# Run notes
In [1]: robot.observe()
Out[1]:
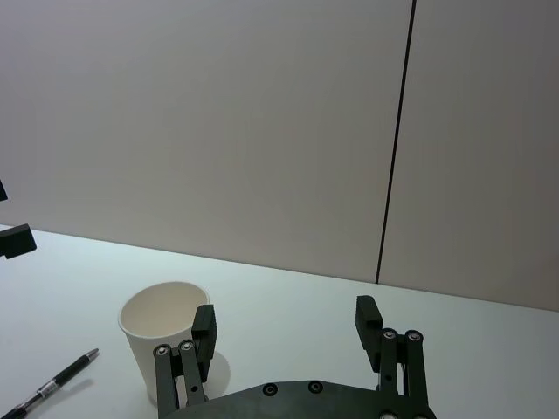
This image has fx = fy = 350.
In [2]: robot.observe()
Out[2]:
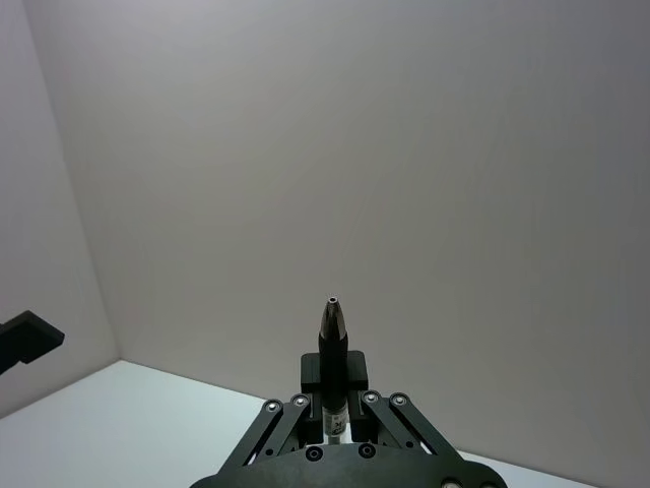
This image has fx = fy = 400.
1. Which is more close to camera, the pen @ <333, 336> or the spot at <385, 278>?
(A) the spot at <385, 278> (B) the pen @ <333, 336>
B
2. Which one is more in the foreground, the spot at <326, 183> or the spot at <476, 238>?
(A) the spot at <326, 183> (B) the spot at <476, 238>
B
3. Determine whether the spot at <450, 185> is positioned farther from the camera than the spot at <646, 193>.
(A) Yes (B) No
A
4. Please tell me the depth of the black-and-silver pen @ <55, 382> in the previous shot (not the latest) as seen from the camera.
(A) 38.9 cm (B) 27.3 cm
A
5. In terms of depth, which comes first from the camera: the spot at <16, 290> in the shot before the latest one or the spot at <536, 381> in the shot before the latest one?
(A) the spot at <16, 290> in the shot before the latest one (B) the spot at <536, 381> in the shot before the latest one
B
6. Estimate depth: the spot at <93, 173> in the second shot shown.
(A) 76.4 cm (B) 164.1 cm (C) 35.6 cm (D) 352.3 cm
A
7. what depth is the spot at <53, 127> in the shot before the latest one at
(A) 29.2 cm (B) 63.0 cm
B
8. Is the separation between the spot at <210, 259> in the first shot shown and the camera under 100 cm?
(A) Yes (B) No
A
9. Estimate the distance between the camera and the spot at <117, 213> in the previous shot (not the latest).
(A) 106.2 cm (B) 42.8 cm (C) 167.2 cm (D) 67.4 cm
D
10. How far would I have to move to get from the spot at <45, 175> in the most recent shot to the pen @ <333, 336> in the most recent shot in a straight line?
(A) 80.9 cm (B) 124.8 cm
A
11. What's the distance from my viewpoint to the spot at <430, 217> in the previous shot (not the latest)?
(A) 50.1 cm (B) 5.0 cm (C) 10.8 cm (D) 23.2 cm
A
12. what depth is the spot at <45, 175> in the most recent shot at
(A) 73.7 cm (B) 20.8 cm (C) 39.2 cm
A
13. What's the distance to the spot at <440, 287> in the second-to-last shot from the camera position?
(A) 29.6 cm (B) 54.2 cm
B
